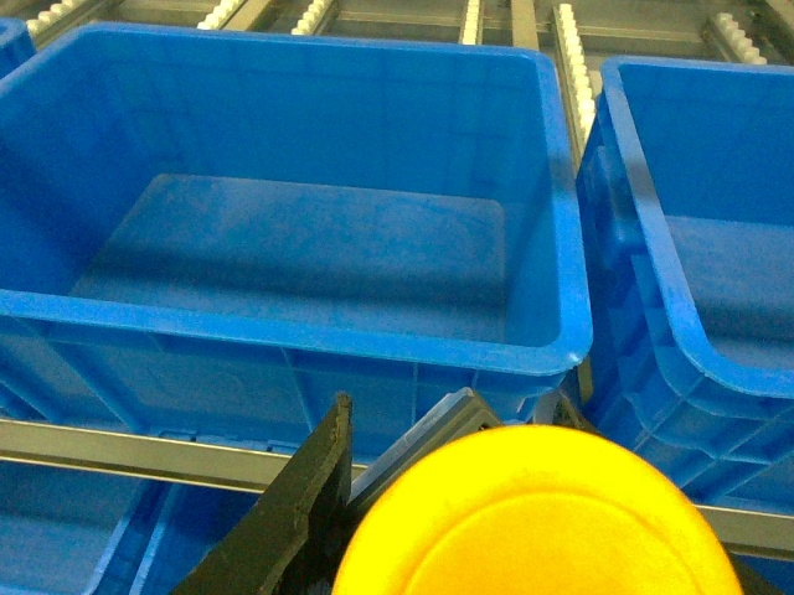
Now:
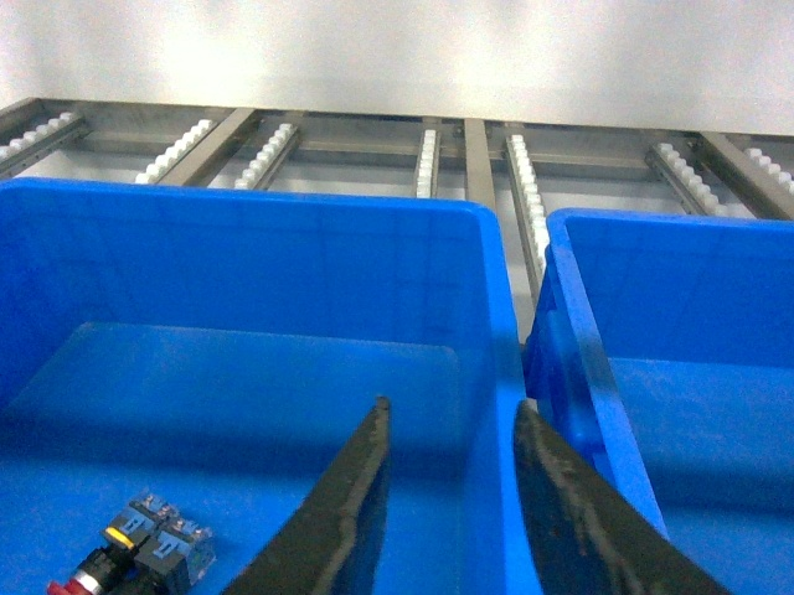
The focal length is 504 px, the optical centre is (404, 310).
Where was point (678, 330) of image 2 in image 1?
[714, 186]
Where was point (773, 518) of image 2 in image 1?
[778, 346]
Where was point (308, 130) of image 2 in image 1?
[345, 0]
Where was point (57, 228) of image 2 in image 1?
[137, 75]
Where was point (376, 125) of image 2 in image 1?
out of view
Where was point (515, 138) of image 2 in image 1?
[563, 7]
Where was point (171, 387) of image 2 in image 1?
[245, 229]
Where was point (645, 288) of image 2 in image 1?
[688, 141]
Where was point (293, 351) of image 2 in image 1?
[351, 201]
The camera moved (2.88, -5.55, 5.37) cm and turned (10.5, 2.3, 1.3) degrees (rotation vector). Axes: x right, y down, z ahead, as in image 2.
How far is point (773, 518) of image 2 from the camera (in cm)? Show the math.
Same point in image 1: (778, 346)
Lens distortion: small
With the camera's turn undone = (778, 346) rotated by (-10.5, -2.3, -1.3) degrees = (759, 430)
Disparity in y = 430 − 518 = -88 px
Pixels from centre = 430 − 310 = 120 px
Depth = (focal length × move down − pixels from centre × move ahead) / disparity = (504 × (-5.55) − 120 × 5.37) / (-88) = (-2797.2 − 644.4) / (-88) = -3441.6 / (-88) = 39.1 cm
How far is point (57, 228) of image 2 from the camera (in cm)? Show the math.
Same point in image 1: (137, 75)
Lens distortion: small
With the camera's turn undone = (137, 75) rotated by (-10.5, -2.3, -1.3) degrees = (125, 182)
Disparity in x = 125 − 57 = 68 px
Pixels from centre = 125 − 404 = -279 px
Depth = (focal length × move right − pixels from centre × move ahead) / disparity = (504 × 2.88 − (-279) × 5.37) / 68 = (1451.52 − (-1498.23)) / 68 = 2949.75 / 68 = 43.4 cm
